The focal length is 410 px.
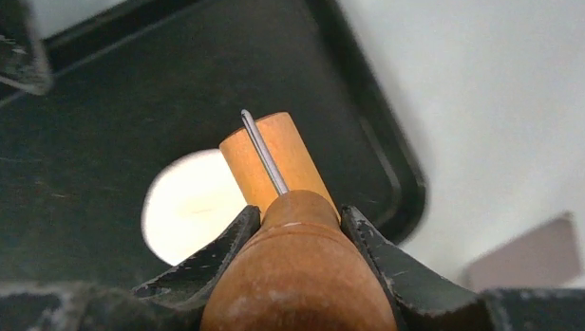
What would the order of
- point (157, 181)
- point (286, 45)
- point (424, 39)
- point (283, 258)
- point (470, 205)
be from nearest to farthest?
point (283, 258), point (157, 181), point (286, 45), point (424, 39), point (470, 205)

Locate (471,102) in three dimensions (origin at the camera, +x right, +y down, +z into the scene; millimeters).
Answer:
(158, -55, 355)

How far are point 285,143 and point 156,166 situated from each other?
0.125 metres

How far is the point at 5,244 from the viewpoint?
0.257 m

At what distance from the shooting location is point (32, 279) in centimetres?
26.3

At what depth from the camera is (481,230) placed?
1.208 feet

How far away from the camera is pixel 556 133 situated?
0.388m

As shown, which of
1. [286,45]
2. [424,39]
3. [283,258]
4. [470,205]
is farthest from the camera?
[470,205]

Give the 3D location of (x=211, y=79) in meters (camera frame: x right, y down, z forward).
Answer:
(-0.057, -0.060, 0.288)

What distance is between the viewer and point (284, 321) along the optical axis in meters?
0.059

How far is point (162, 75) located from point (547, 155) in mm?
355

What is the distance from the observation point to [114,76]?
0.269 metres

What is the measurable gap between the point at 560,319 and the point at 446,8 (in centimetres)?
35.9

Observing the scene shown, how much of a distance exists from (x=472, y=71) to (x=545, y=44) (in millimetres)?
90

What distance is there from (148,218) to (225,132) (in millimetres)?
79

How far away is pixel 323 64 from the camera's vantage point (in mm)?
311

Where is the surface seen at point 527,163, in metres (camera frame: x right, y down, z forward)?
(0.223, -0.002, 0.379)

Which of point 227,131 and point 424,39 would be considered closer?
point 227,131

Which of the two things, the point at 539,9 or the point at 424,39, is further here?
the point at 539,9

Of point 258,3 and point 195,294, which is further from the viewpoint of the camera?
point 258,3

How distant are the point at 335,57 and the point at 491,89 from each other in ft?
0.510

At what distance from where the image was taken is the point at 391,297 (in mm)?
72

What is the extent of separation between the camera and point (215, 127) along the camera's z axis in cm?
29.0
